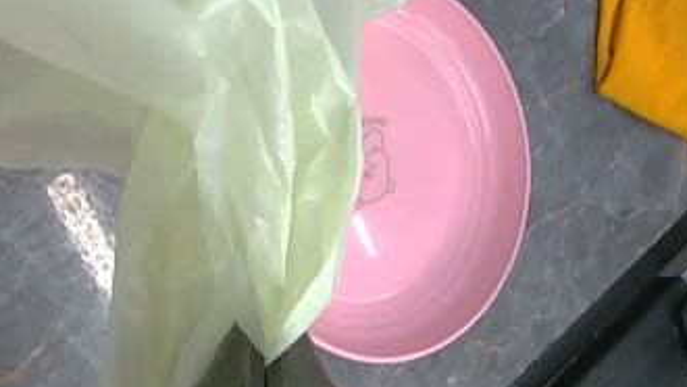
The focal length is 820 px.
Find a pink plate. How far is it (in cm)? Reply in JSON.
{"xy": [442, 200], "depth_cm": 46.2}
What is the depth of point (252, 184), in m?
0.135
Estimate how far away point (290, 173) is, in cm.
13.5
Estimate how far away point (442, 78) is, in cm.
45.3
